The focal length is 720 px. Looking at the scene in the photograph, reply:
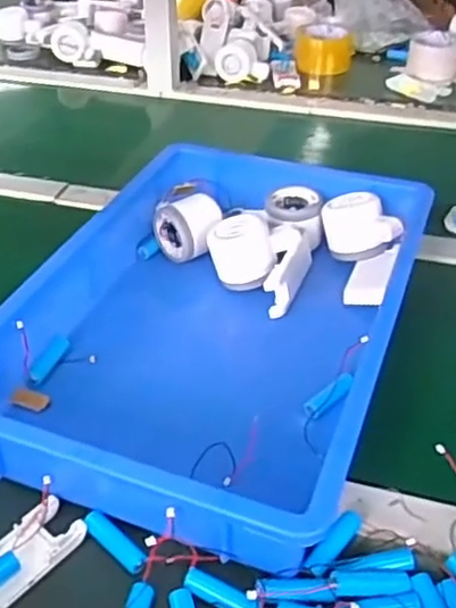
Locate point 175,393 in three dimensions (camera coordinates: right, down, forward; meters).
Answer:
(-0.043, 0.073, 0.597)

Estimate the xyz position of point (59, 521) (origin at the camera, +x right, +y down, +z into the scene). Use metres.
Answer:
(-0.112, 0.144, 0.487)

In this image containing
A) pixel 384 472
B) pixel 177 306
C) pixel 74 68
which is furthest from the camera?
pixel 74 68

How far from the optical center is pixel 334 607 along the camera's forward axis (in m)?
0.44

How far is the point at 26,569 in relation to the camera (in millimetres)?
464

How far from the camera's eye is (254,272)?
2.171ft

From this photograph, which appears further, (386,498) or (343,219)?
(343,219)

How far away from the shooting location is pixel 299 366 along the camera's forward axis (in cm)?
60.2

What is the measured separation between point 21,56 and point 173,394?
2.737 ft

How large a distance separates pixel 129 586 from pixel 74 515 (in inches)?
2.53

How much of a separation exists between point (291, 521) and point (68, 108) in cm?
98.0

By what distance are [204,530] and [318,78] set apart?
0.87 meters

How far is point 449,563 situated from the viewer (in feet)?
1.52

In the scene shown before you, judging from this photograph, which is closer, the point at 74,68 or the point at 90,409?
the point at 90,409

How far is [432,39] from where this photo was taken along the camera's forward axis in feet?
3.78

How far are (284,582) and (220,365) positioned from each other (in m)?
0.20

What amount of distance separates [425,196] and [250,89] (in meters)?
0.47

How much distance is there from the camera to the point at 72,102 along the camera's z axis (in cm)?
122.0

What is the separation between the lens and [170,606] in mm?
448

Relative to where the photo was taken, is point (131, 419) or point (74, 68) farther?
point (74, 68)

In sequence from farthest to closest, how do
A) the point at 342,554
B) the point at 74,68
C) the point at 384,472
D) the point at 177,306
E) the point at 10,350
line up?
1. the point at 74,68
2. the point at 384,472
3. the point at 177,306
4. the point at 10,350
5. the point at 342,554

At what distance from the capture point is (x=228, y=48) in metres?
1.09

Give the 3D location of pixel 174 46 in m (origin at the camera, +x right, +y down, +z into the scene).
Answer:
(-0.079, -0.382, 1.054)
